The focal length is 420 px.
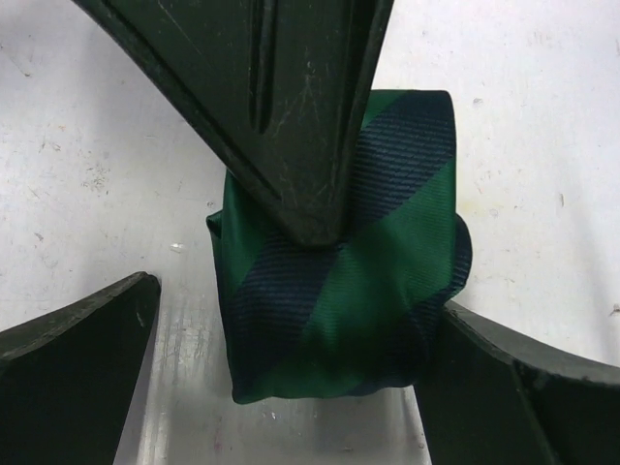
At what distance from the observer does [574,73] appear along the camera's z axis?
0.692 ft

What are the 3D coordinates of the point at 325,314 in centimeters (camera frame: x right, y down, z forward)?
(0.4, 2.0, 10.3)

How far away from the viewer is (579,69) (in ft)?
0.70

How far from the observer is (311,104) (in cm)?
9.2

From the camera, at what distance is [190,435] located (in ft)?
0.45

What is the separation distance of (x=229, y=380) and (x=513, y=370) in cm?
10.0

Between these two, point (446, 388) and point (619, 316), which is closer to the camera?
point (446, 388)

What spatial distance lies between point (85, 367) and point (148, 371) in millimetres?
47

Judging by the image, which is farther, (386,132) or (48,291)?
(48,291)

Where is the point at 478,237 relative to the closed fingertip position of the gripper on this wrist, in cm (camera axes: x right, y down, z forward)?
(8.2, -1.7, 2.8)

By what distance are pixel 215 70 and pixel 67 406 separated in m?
0.08

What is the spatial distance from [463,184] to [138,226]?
5.30 inches

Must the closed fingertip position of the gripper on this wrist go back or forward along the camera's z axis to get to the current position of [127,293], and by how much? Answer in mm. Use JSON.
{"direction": "back", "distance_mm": 28}

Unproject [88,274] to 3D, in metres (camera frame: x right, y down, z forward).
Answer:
(-0.080, 0.015, 0.147)

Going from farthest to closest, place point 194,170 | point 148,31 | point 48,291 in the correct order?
point 194,170 > point 48,291 > point 148,31

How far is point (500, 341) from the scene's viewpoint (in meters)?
0.09

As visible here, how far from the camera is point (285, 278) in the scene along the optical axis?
10.4cm

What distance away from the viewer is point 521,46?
0.692 ft

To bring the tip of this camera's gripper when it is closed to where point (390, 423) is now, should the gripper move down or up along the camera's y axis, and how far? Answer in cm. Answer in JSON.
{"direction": "down", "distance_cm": 4.9}

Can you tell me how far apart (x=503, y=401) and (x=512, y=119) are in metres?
0.16

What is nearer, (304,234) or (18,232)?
(304,234)

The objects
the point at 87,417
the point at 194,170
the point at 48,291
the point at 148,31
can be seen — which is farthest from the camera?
the point at 194,170

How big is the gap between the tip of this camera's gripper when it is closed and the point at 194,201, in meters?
0.05

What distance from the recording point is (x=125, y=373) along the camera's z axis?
120 mm

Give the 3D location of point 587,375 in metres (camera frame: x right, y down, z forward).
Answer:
(0.043, 0.022, 0.067)

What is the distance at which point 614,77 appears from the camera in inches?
8.42

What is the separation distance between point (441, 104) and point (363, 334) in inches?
2.33
